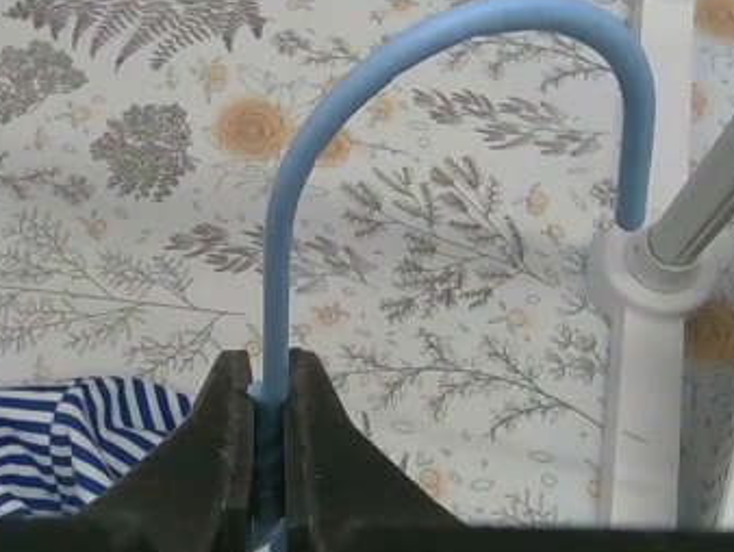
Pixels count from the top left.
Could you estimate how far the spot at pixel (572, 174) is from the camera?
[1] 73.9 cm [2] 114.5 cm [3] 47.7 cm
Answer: 3
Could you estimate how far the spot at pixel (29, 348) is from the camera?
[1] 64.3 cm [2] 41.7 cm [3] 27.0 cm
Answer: 2
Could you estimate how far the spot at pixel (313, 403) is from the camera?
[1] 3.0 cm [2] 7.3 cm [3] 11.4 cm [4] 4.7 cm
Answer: 3
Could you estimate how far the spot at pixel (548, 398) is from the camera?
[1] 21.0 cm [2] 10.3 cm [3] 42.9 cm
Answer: 3
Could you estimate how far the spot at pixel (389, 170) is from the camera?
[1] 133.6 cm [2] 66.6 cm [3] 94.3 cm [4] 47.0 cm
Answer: 4
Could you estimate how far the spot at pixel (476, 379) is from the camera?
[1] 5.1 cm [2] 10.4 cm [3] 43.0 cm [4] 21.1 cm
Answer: 3
